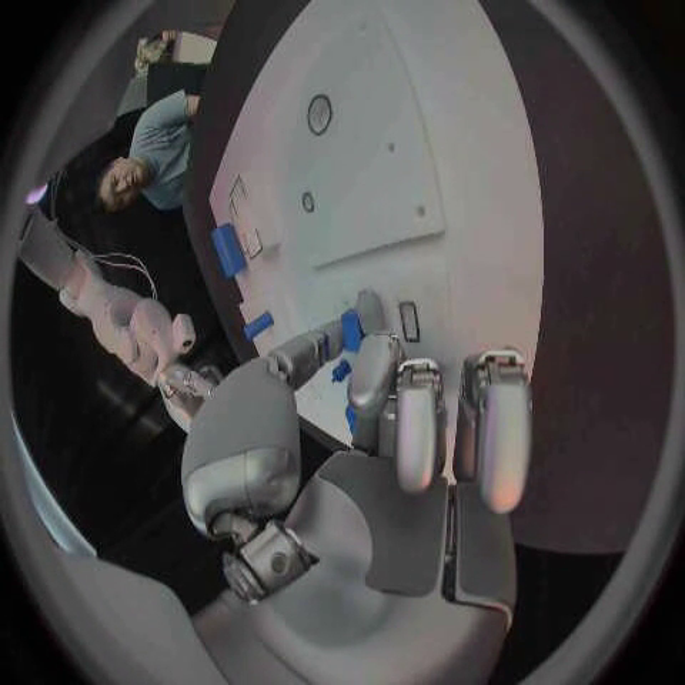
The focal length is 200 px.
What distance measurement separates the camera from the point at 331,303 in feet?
0.533

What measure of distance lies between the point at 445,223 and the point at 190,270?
0.918 metres

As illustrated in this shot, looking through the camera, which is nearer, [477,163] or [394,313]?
[477,163]

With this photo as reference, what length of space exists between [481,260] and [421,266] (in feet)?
0.110

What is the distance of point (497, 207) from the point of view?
66mm

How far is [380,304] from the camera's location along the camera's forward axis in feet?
0.421

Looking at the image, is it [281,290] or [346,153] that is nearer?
[346,153]

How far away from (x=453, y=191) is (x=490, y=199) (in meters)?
0.019

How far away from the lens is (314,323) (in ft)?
0.625

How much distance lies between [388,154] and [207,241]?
42.5cm

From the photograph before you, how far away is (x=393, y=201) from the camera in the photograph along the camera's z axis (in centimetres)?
9.1

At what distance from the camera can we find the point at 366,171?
0.091 meters

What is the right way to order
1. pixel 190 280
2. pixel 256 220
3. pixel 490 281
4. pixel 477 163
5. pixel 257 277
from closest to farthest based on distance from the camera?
pixel 477 163
pixel 490 281
pixel 256 220
pixel 257 277
pixel 190 280

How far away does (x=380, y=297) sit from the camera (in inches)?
5.05

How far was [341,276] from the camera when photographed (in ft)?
0.470

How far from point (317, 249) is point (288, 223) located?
0.038 metres

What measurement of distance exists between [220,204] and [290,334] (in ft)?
0.635

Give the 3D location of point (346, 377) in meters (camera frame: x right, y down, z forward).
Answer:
(0.000, 0.030, 0.207)

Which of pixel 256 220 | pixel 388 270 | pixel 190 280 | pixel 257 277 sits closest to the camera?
pixel 388 270

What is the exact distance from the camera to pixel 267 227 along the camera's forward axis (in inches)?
6.40

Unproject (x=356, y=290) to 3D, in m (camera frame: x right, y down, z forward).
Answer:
(0.007, -0.031, 0.140)

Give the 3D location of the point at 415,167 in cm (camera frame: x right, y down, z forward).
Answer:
(3.4, -6.8, 7.6)

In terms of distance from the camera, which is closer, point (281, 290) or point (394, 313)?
point (394, 313)
